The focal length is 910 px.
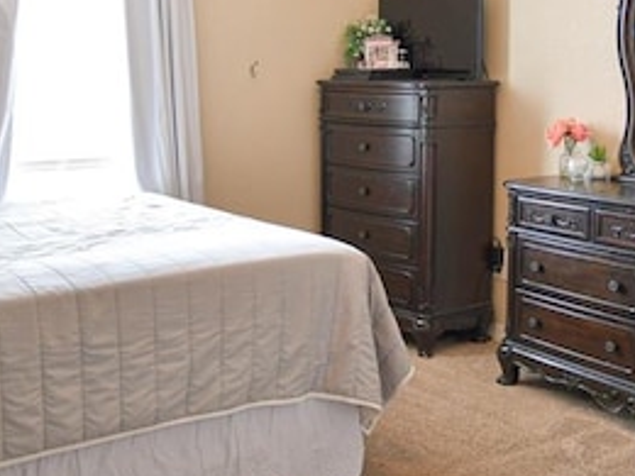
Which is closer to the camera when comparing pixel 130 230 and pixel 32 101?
pixel 130 230

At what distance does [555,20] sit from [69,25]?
2236 millimetres

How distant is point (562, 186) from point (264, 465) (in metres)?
1.69

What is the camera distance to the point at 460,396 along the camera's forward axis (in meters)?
3.77

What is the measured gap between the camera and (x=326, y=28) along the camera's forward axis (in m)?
4.83

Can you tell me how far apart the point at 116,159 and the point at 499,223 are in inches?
75.0

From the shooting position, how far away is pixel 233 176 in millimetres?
4660

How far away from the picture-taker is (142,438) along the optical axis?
2615 mm

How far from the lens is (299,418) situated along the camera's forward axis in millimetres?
2898

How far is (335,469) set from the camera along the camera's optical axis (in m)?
2.97

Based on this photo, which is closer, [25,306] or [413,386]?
[25,306]

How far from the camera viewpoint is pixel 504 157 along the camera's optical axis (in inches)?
176

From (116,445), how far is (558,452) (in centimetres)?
155

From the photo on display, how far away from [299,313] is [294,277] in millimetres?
119

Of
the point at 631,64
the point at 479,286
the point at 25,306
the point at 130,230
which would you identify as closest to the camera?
the point at 25,306

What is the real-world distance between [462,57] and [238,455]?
245cm

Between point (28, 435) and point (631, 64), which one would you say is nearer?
point (28, 435)

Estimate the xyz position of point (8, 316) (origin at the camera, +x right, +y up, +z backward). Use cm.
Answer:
(-78, -19, -234)

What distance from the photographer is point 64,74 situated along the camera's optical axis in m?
4.17

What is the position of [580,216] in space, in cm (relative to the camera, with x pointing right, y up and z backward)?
(102, 9, -351)

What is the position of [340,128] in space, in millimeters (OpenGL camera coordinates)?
(121, 569, -4644)

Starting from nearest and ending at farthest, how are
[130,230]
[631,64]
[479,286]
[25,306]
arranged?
[25,306], [130,230], [631,64], [479,286]

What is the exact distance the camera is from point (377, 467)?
3.10 m
